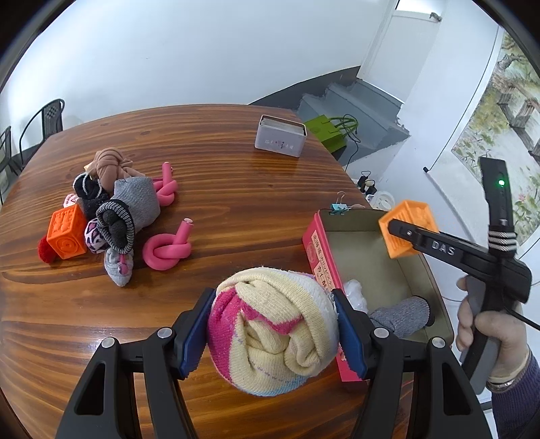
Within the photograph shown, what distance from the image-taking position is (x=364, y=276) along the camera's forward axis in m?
0.29

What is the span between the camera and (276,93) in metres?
1.54

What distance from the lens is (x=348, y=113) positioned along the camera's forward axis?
1.34 metres

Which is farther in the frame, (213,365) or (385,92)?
(385,92)

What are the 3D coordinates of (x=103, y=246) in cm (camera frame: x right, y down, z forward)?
(-19.7, 1.1, 18.3)

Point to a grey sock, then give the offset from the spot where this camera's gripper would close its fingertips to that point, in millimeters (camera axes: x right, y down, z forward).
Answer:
(402, 316), offset (153, 59, 69)

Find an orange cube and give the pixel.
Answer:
(66, 231)

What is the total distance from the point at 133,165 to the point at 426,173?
54.54 inches

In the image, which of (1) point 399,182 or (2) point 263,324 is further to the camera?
(1) point 399,182

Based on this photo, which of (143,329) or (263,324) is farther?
(143,329)

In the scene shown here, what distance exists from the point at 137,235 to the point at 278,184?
25.6 centimetres

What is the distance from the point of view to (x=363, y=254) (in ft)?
1.03

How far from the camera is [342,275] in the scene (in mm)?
282

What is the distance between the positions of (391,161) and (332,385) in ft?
4.87

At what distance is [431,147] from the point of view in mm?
892

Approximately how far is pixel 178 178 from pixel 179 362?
0.34 m

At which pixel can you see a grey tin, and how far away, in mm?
(280, 137), 415 mm

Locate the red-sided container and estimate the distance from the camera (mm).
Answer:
[319, 252], 252 mm

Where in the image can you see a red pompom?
[46,252]

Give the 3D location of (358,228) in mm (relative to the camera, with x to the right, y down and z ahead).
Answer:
(146, -15, 336)

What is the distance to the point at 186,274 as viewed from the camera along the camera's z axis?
23.6cm

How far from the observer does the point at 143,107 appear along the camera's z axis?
131.7cm
